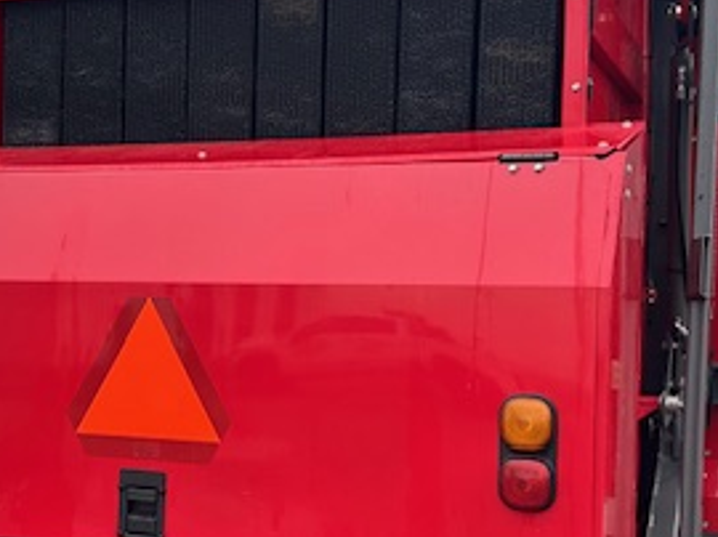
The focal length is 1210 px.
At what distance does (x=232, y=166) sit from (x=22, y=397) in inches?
25.9

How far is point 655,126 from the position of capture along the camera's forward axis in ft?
9.87

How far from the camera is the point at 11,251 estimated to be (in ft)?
8.34

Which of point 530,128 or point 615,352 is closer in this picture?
point 615,352

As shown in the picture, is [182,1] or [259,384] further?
[182,1]

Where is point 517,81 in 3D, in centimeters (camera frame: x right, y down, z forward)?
(34, -41, 266)

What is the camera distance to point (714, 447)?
3357 mm

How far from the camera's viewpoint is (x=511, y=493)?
2146mm

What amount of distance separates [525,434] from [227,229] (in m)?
0.72

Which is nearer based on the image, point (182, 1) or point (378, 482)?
point (378, 482)

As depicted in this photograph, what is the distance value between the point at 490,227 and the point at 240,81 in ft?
3.13

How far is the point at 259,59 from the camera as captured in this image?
9.52 feet

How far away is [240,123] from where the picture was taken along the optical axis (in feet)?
9.53

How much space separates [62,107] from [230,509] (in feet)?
4.16

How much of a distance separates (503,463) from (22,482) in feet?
3.39

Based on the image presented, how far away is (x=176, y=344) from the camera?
2.40 m

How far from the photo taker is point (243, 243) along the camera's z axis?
2.38m

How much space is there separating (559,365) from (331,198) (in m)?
0.57

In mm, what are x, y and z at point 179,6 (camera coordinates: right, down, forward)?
(-441, -640, 2990)

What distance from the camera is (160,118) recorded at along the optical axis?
9.81ft

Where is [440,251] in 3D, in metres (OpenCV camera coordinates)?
(0.15, -0.03, 2.23)
